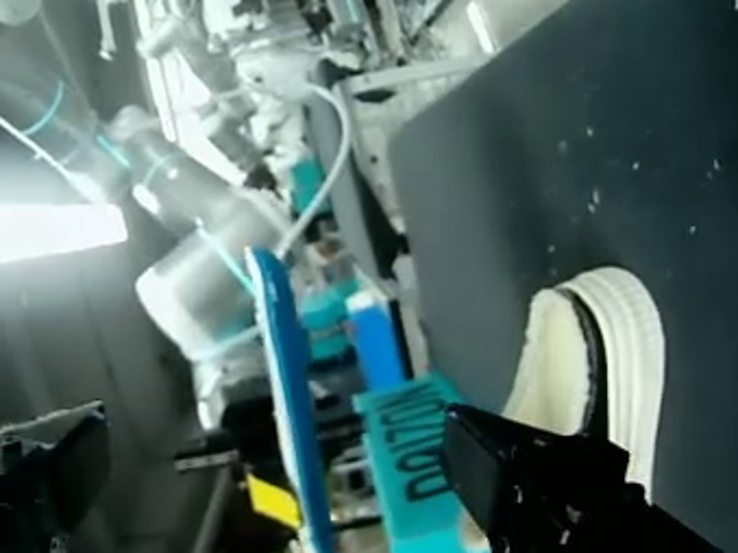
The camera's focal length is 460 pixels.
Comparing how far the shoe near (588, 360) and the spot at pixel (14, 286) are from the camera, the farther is the spot at pixel (14, 286).
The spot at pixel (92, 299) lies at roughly 376.5 cm from the camera.
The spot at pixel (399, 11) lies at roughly 222.6 cm from the camera.
